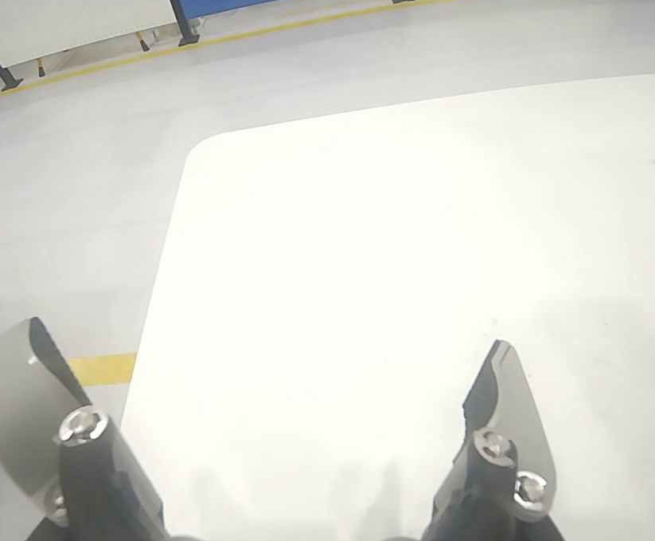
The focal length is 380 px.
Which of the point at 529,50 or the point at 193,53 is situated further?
the point at 193,53

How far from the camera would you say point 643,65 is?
6.331 ft

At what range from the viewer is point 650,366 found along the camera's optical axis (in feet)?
0.886

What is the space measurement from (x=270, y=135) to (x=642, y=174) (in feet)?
1.384

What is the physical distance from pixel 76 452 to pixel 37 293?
5.748 feet

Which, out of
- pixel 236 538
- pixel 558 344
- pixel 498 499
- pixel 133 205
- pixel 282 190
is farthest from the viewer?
pixel 133 205

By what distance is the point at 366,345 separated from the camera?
0.303 metres

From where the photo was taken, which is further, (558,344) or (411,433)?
(558,344)

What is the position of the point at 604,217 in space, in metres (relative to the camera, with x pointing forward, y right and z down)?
(0.372, 0.256, -0.048)

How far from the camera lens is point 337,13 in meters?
2.857

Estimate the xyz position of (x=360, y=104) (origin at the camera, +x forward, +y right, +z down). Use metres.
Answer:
(2.002, 0.156, -0.806)

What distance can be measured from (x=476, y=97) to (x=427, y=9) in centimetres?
260.0

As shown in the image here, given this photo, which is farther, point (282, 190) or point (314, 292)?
point (282, 190)

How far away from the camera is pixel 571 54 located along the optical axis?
2.060 m

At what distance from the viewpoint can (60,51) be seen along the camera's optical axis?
10.006 feet

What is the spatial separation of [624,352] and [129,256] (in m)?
1.585

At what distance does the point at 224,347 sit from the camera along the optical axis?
0.313 meters

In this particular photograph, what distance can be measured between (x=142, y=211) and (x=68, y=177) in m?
0.652

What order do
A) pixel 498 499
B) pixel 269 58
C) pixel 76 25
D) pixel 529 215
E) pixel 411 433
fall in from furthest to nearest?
pixel 76 25 > pixel 269 58 > pixel 529 215 > pixel 411 433 > pixel 498 499

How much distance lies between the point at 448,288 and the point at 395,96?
6.235 ft

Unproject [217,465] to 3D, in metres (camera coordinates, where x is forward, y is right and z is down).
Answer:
(0.247, -0.077, 0.136)

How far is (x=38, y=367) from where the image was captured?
0.238 ft

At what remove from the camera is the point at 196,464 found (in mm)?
249
